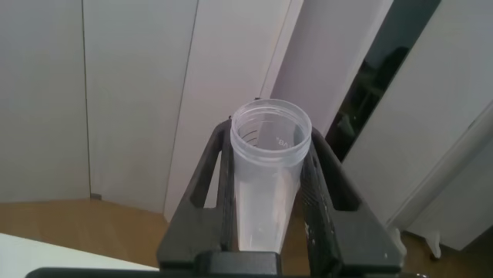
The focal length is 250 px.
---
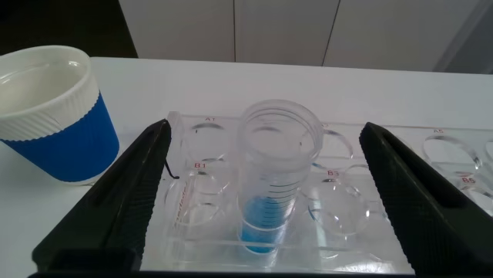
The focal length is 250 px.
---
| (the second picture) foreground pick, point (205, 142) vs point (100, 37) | point (205, 142) |
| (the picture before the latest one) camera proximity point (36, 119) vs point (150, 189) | point (36, 119) |
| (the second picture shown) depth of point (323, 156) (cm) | 21.9 |
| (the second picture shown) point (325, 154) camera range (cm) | 22.2 |
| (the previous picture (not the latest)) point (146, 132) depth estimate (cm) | 112.8 |
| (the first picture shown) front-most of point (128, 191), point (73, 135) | point (73, 135) |
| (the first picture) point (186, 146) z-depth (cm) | 108.7 |
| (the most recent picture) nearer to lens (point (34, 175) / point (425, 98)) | point (34, 175) |
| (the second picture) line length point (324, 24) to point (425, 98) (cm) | 83.6 |
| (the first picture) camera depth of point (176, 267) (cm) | 6.3 |
